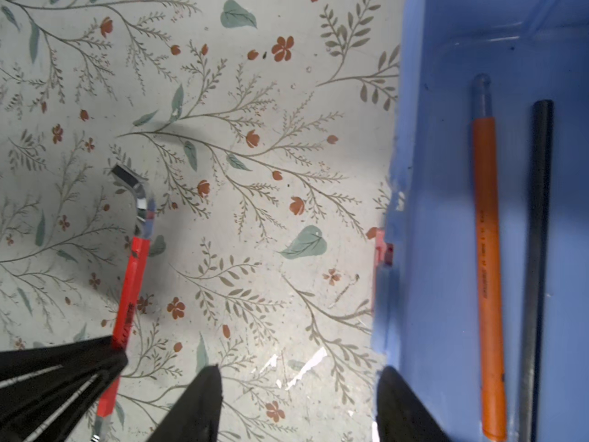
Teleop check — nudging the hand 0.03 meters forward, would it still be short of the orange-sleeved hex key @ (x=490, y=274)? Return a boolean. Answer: true
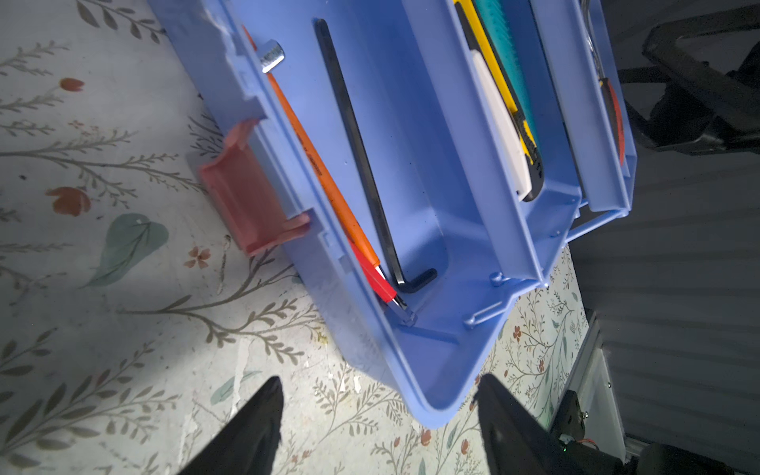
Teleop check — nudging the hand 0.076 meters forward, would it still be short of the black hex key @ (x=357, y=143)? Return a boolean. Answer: true
